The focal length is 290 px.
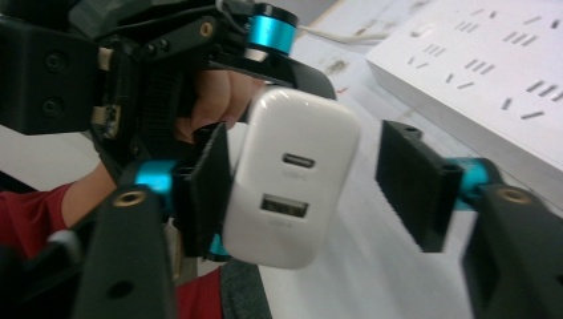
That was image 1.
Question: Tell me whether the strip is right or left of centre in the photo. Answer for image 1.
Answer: Right

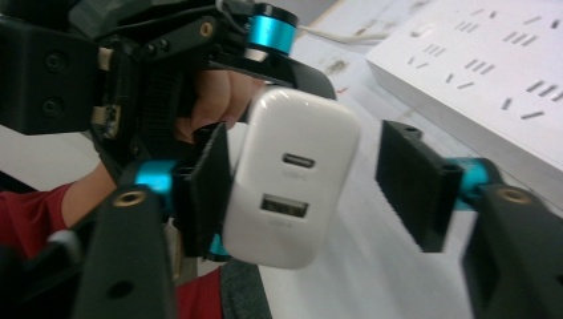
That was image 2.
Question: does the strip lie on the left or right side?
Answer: Right

